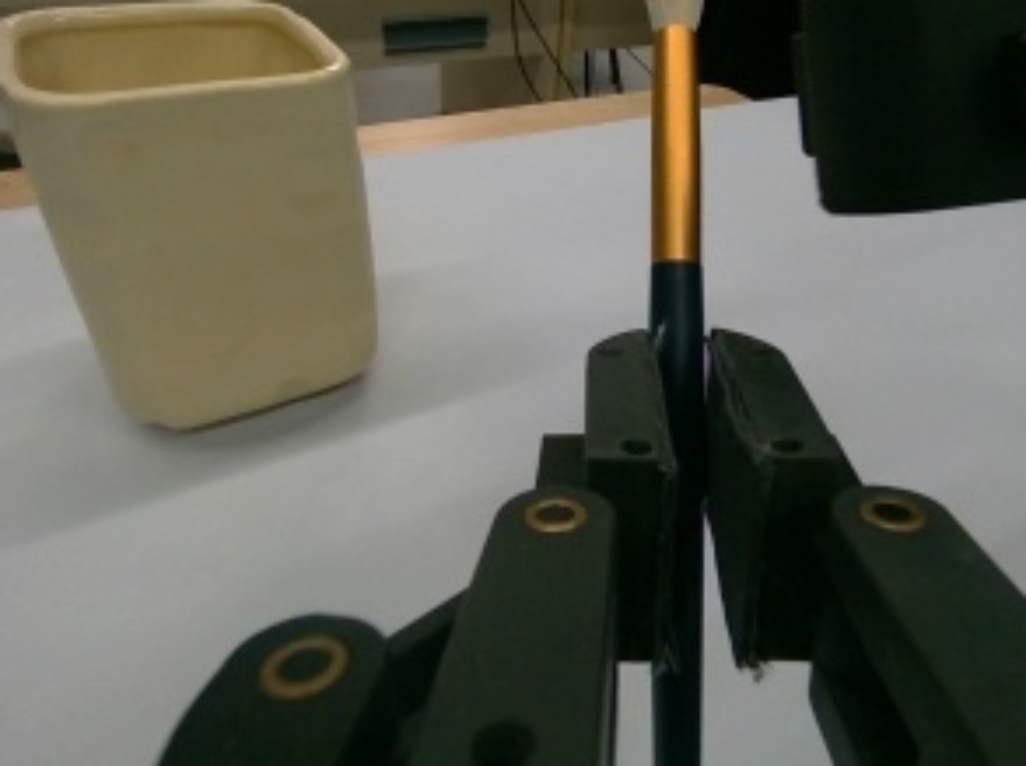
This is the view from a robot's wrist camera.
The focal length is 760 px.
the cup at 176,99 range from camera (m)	0.179
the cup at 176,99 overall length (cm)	13.1
